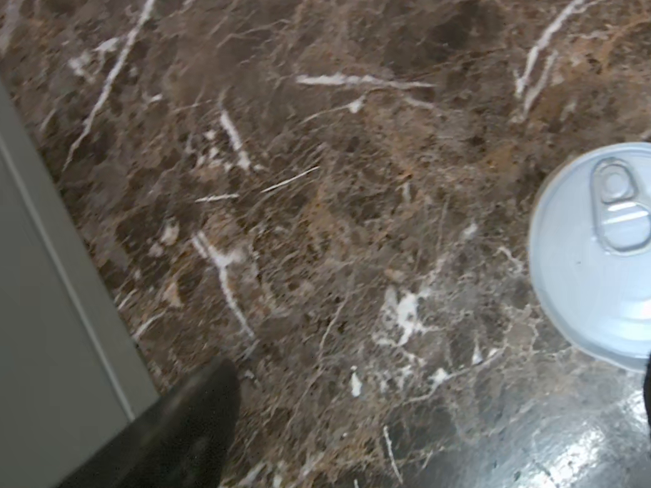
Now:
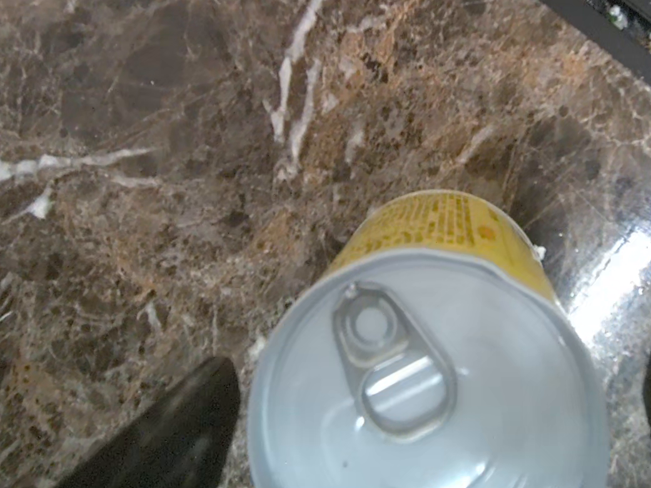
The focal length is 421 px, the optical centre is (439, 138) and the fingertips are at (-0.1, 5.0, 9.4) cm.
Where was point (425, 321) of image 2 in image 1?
[646, 188]
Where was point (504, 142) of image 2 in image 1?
out of view
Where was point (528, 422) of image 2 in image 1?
out of view
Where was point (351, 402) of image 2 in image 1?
[591, 226]
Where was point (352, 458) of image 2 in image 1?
[584, 260]
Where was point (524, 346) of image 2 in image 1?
out of view
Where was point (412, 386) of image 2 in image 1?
[629, 226]
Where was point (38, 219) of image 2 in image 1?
[351, 113]
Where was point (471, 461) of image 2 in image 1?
out of view
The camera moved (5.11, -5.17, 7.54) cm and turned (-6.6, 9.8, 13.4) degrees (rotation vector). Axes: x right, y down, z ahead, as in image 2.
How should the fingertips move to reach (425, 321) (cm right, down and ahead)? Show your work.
Match in image 1: (646, 188)
Lens distortion: small
Corrected for the turn = (646, 188) rotated by (6.6, -9.8, -13.4) degrees = (563, 100)
Shift in y = 100 - 321 = -221 px
Pixels from centre = 100 - 138 = -38 px
Depth = (focal length · move down - pixels from centre · move ahead) / shift = (421 · (-5.17) - (-38) · 7.54) / (-221) = (-2176.57 - (-286.52)) / (-221) = -1890.05 / (-221) = 8.6 cm
Right of the camera ≈ -0.3 cm
Down from the camera ≈ 3.5 cm
From the fingertips = (right, down, depth) - fingertips = (-0.3, 3.5, 8.6) - (-0.1, 5.0, 9.4) = (-0.2, -1.5, -0.8) cm
Would closing now pinch that exact spot? maybe
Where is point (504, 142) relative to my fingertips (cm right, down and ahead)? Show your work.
Match in image 1: out of view, so can't triangulate
Estimated depth ≈ 14.3 cm
Right of the camera = (x - centre x) · depth / focal length = (504 - 439) · 14.3 / 421 = 2.2 cm
Down from the camera = (y - centre y) · depth / focal length = (142 - 138) · 14.3 / 421 = 0.1 cm
From the fingertips = (right, down, depth) - fingertips = (2.2, 0.1, 14.3) - (-0.1, 5.0, 9.4) = (2.3, -4.9, 4.9) cm
Would closing now pinch that exact spot? no
